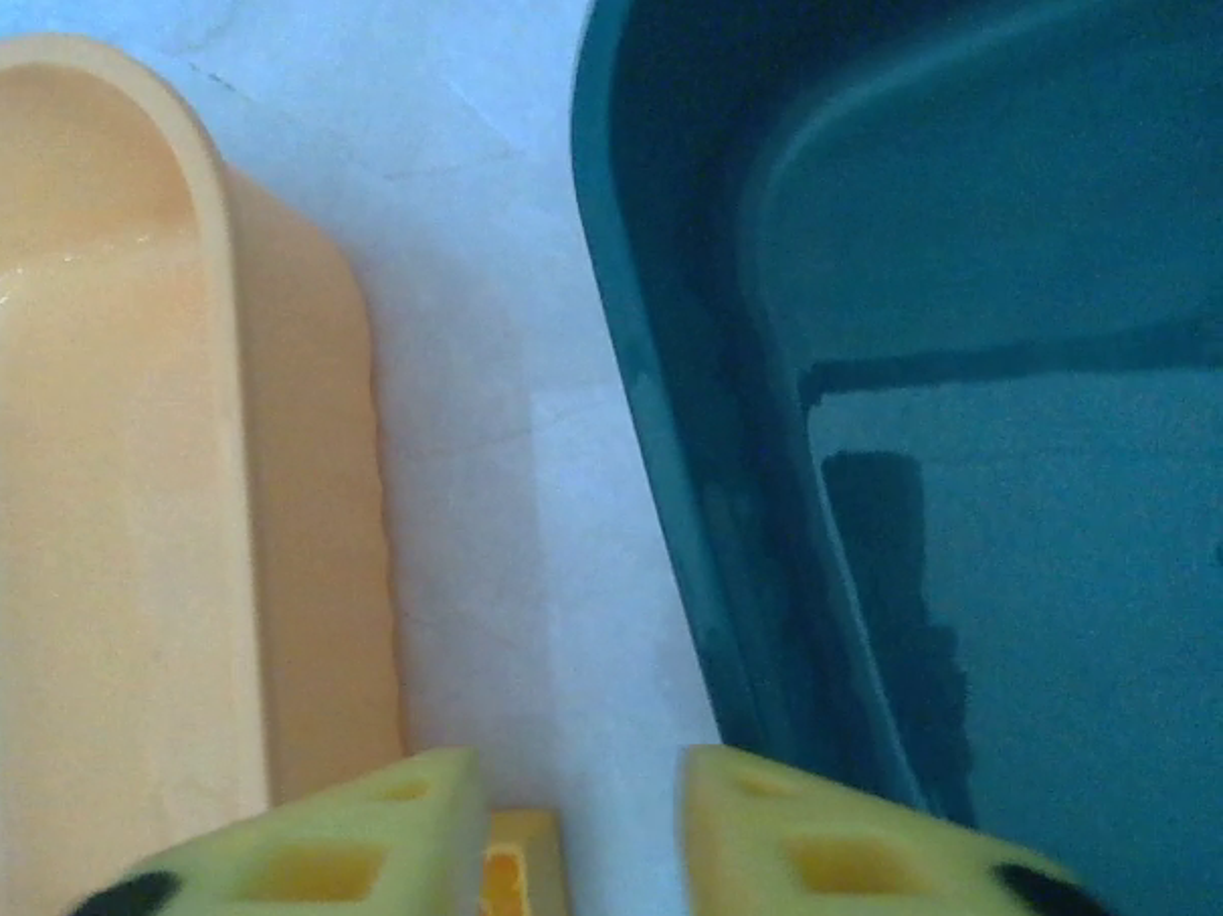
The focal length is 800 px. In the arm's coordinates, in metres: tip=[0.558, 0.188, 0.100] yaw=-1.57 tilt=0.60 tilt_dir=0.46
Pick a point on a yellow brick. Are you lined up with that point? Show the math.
Yellow brick: at (520, 890)
Where the gripper would land if it went straight down: (683, 679)
Offset right in the picture ~ -0.030 m
Offset up in the picture ~ -0.039 m
Picture right, in the arm's axes = (cos(yaw), sin(yaw)) = (cos(-1.57), sin(-1.57)) = (0.001, -1.000)
Picture up, in the arm's axes = (-sin(yaw), cos(yaw)) = (1.000, 0.001)
Move = offset right * picture right + offset up * picture up = -0.030 * (0.001, -1.000) + (-0.039) * (1.000, 0.001) = (-0.039, 0.030) m
Goal = tip + move = (0.558, 0.188) + (-0.039, 0.030) = (0.519, 0.218) m
Distance to move = sqrt((-0.039)**2 + 0.030**2) = 0.049 m
Lined up (within 0.02 m)? 0.049 >= 0.02, so no
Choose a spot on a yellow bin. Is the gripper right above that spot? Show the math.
Yellow bin: at (114, 508)
Where the gripper would land if it went straight down: (683, 679)
Offset right in the picture ~ -0.153 m
Offset up in the picture ~ 0.039 m
Picture right, in the arm's axes = (cos(yaw), sin(yaw)) = (cos(-1.57), sin(-1.57)) = (0.001, -1.000)
Picture up, in the arm's axes = (-sin(yaw), cos(yaw)) = (1.000, 0.001)
Move = offset right * picture right + offset up * picture up = -0.153 * (0.001, -1.000) + 0.039 * (1.000, 0.001) = (0.039, 0.153) m
Goal = tip + move = (0.558, 0.188) + (0.039, 0.153) = (0.597, 0.341) m
Distance to move = sqrt(0.039**2 + 0.153**2) = 0.158 m
Lined up (within 0.02 m)? 0.158 >= 0.02, so no
